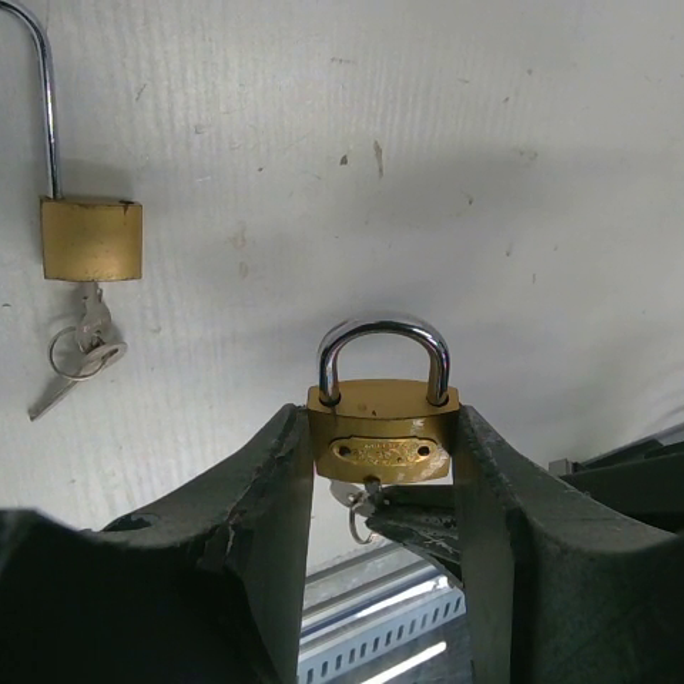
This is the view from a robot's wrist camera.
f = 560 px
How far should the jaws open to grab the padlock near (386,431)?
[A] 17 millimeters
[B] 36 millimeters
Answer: B
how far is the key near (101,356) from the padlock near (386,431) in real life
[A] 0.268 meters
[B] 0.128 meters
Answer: B
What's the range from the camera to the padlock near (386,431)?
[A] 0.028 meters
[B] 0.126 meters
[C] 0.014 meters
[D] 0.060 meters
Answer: B
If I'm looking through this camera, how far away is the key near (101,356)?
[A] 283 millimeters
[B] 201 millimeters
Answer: B
